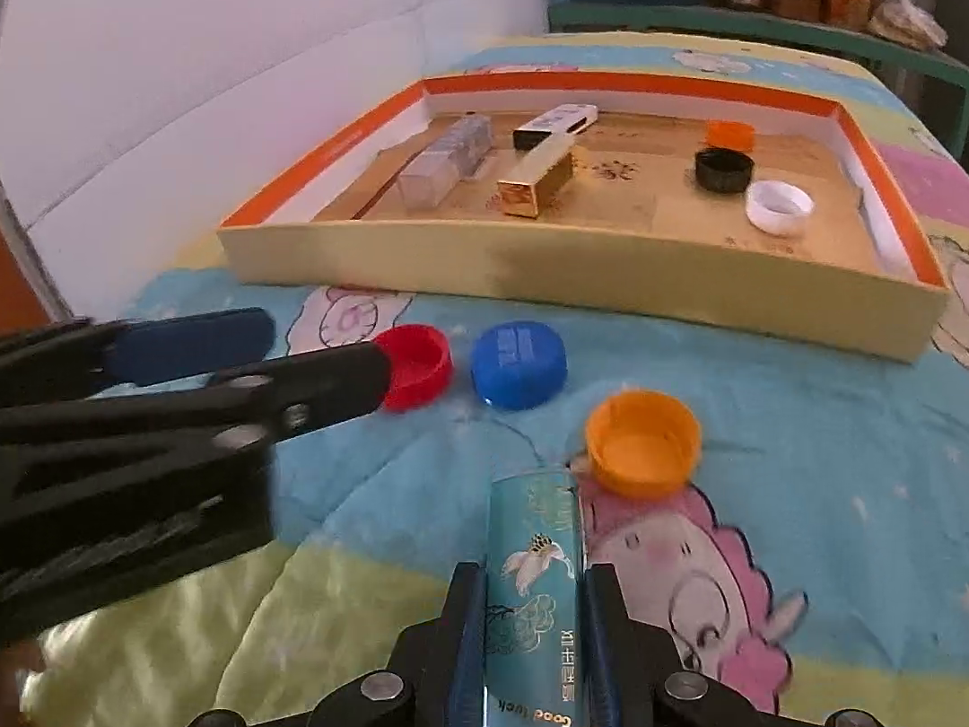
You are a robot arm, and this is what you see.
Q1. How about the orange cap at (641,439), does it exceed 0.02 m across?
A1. Yes

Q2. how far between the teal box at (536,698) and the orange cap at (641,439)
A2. Around 0.076 m, point to point.

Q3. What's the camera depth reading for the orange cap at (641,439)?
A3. Roughly 0.150 m.

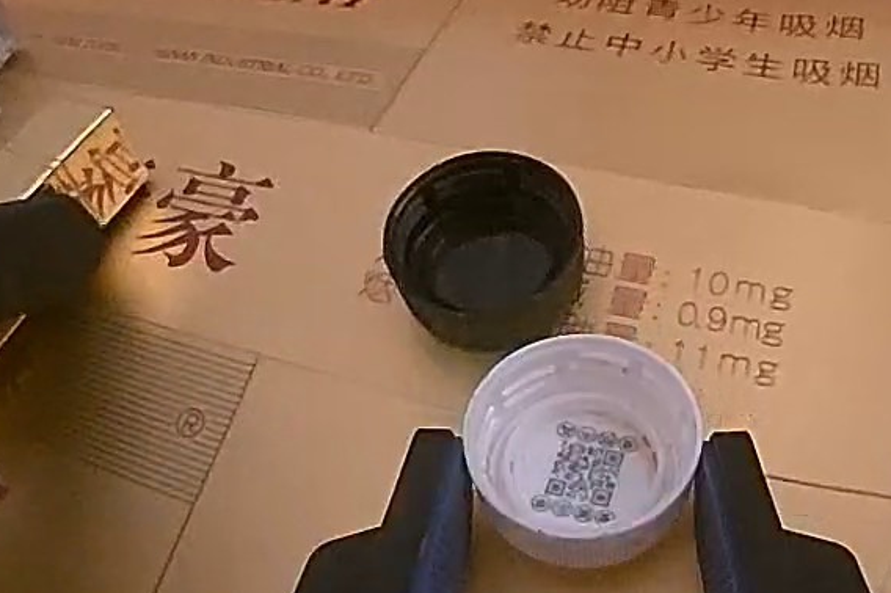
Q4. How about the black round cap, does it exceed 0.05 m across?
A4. No

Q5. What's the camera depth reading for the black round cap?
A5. Roughly 0.156 m.

